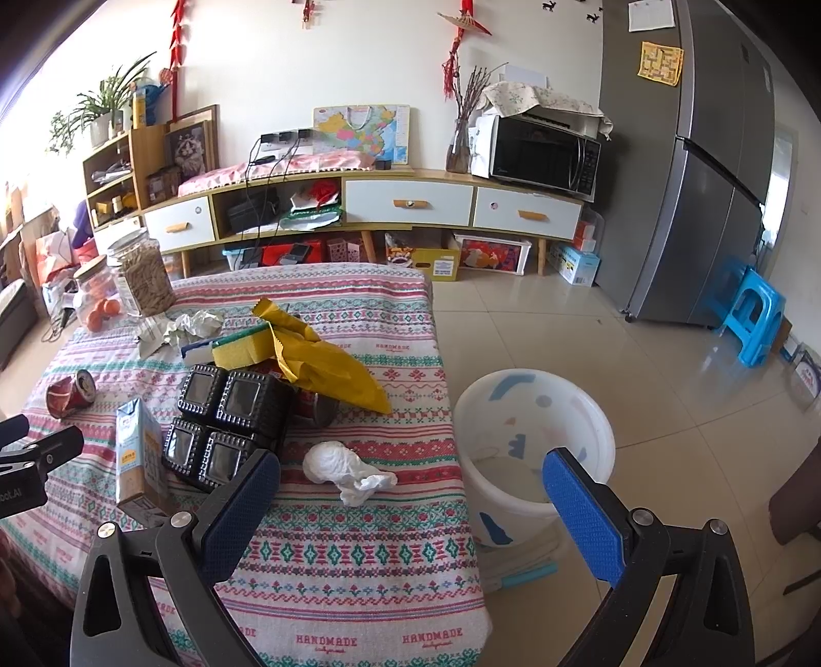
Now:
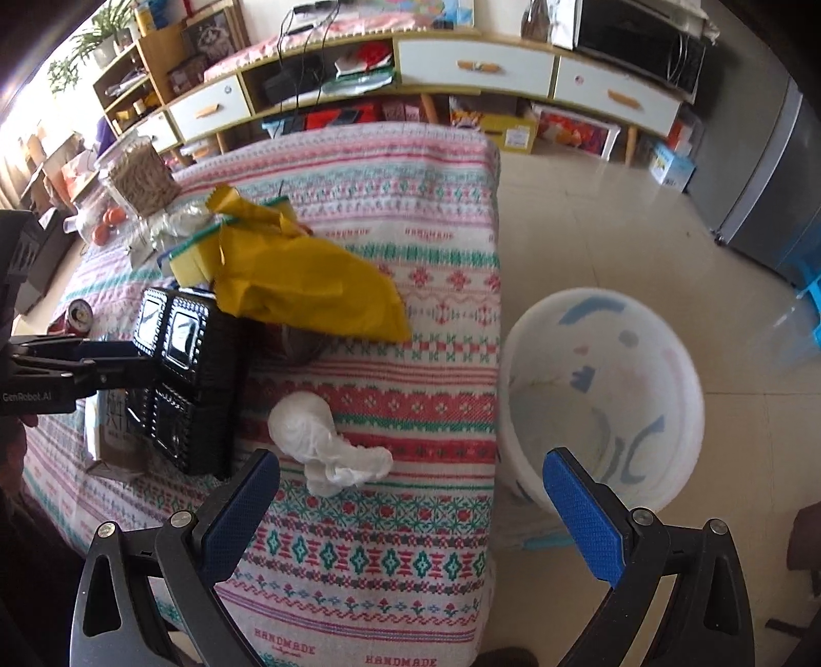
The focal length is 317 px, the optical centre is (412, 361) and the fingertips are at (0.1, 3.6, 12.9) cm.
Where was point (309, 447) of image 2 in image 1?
[343, 467]
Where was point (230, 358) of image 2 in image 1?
[278, 415]
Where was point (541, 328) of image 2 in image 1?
[477, 403]
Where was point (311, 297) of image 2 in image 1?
[335, 377]
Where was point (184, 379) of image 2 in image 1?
[244, 425]
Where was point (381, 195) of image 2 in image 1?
[354, 320]
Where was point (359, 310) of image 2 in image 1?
[360, 390]
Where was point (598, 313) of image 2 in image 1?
[516, 386]
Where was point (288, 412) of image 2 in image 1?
[324, 448]
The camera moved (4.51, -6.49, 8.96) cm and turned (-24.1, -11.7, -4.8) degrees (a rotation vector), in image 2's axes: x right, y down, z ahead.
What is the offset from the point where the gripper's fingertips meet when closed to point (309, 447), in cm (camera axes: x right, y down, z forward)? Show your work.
In image 1: (343, 467)
Lens distortion: small
Corrected for the turn = (343, 467) rotated by (24.1, 11.7, 4.8) degrees = (409, 326)
Shift in y = 326 - 447 = -121 px
Pixels from centre = 326 - 361 = -35 px
Depth = (focal length * move down - pixels from centre * move ahead) / shift = (317 * (-6.49) - (-35) * 8.96) / (-121) = (-2057.33 - (-313.6)) / (-121) = -1743.73 / (-121) = 14.4 cm
Right of the camera ~ -5.0 cm
Down from the camera ~ 4.2 cm
Offset = (right, down, depth) - fingertips = (-5.0, 4.2, 14.4) - (0.1, 3.6, 12.9) = (-5.1, 0.6, 1.5) cm
Between the fingers? no
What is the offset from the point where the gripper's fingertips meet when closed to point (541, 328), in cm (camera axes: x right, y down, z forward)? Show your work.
In image 1: (477, 403)
Lens distortion: small
Corrected for the turn = (477, 403) rotated by (24.1, 11.7, 4.8) degrees = (554, 274)
Shift in y = 274 - 328 = -54 px
Pixels from centre = 274 - 361 = -87 px
Depth = (focal length * move down - pixels from centre * move ahead) / shift = (317 * (-6.49) - (-87) * 8.96) / (-54) = (-2057.33 - (-779.52)) / (-54) = -1277.81 / (-54) = 23.7 cm
Right of the camera ~ 10.2 cm
Down from the camera ~ -2.6 cm
Offset = (right, down, depth) - fingertips = (10.2, -2.6, 23.7) - (0.1, 3.6, 12.9) = (10.1, -6.2, 10.8) cm
Between the fingers? no
